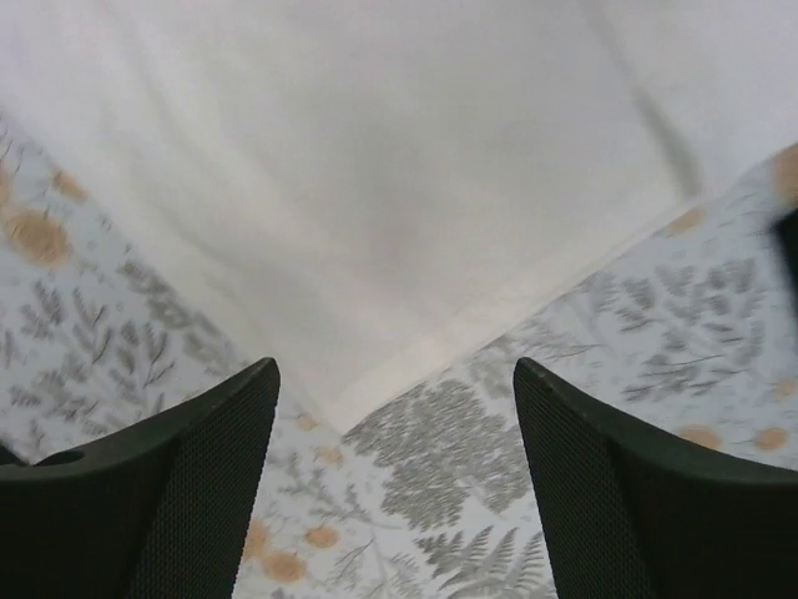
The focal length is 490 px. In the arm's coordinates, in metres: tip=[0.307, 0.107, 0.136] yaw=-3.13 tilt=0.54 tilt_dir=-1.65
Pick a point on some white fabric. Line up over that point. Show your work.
White fabric: pixel (367, 180)
Going straight down, the gripper lands at: (385, 266)
Error right in the picture: about -0.009 m
Error up in the picture: about 0.046 m
Picture right, in the arm's axes = (cos(yaw), sin(yaw)) = (cos(-3.13), sin(-3.13)) = (-1.000, -0.012)
Picture up, in the arm's axes = (-sin(yaw), cos(yaw)) = (0.012, -1.000)
Move = error right * picture right + error up * picture up = -0.009 * (-1.000, -0.012) + 0.046 * (0.012, -1.000) = (0.010, -0.046) m
New position = tip + move = (0.307, 0.107) + (0.010, -0.046) = (0.317, 0.061) m
Distance to move = sqrt(0.010^2 + (-0.046)^2) = 0.047 m
Lined up before the move (within 0.02 m)? 0.047 >= 0.02, so no
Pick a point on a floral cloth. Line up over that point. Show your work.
Floral cloth: pixel (414, 506)
Going straight down, the gripper lands at: (385, 266)
Error right in the picture: about 0.018 m
Error up in the picture: about -0.165 m
Picture right, in the arm's axes = (cos(yaw), sin(yaw)) = (cos(-3.13), sin(-3.13)) = (-1.000, -0.012)
Picture up, in the arm's axes = (-sin(yaw), cos(yaw)) = (0.012, -1.000)
Move = error right * picture right + error up * picture up = 0.018 * (-1.000, -0.012) + (-0.165) * (0.012, -1.000) = (-0.020, 0.165) m
New position = tip + move = (0.307, 0.107) + (-0.020, 0.165) = (0.287, 0.272) m
Distance to move = sqrt((-0.020)^2 + 0.165^2) = 0.166 m
Lined up before the move (within 0.02 m)? 0.166 >= 0.02, so no
